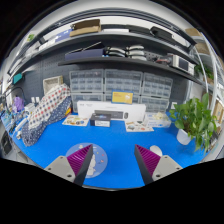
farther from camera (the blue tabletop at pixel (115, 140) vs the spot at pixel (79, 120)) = the spot at pixel (79, 120)
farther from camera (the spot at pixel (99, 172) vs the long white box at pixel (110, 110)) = the long white box at pixel (110, 110)
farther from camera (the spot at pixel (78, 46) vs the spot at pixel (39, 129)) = the spot at pixel (78, 46)
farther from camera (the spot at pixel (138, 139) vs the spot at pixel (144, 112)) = the spot at pixel (144, 112)
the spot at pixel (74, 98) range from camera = 696 millimetres
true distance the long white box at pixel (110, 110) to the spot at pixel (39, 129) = 575 millimetres
